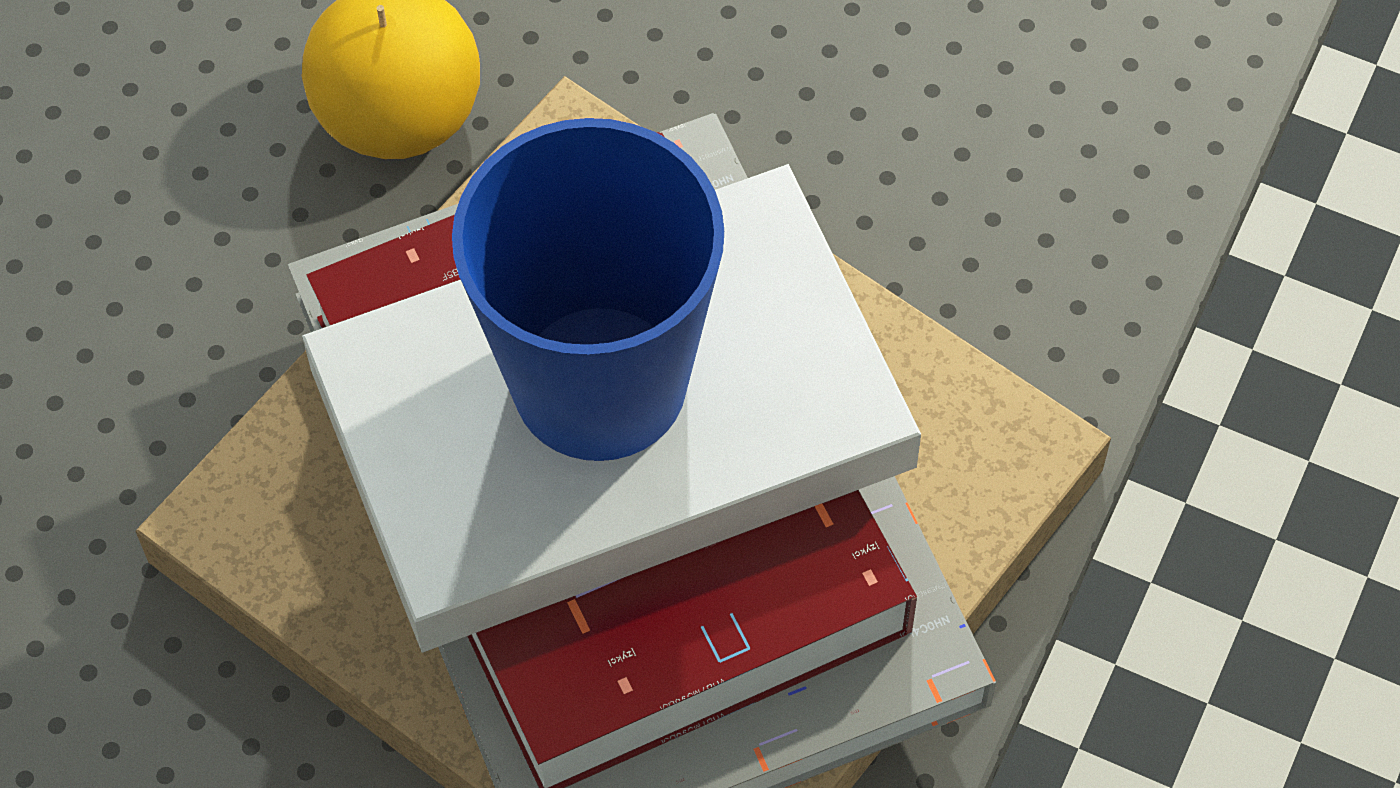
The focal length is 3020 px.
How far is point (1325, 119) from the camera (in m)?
1.928
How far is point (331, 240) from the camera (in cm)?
107.6
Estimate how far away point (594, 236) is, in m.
0.909
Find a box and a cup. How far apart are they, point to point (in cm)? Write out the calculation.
Box: pixel (587, 525), depth ≈ 91.0 cm
Cup: pixel (591, 275), depth ≈ 92.5 cm
Gap across the image ≈ 7.6 cm
Depth gap = 92.5 - 91.0 = 1.5 cm
Total distance = √(gap across the image² + depth gap²) = √(7.6² + 1.5²) = 7.7 cm
